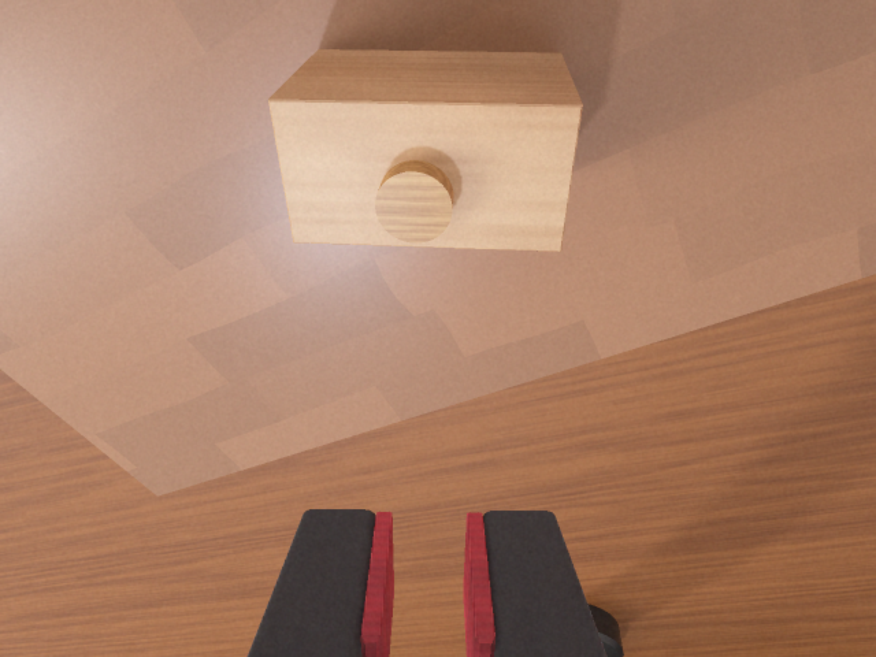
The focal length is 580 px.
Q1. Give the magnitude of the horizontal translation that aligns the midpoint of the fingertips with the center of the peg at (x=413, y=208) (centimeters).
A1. 1.3

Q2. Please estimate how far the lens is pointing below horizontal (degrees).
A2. 52

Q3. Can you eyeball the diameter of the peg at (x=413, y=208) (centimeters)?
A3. 2.1

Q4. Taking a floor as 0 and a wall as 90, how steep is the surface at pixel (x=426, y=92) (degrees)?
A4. 90

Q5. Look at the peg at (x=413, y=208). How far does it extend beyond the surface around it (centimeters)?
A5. 0.8

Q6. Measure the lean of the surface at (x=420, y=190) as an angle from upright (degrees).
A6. 90

